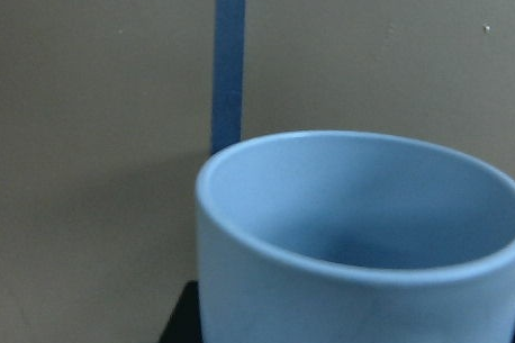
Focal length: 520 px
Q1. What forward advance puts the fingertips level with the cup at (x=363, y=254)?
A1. ~14 mm

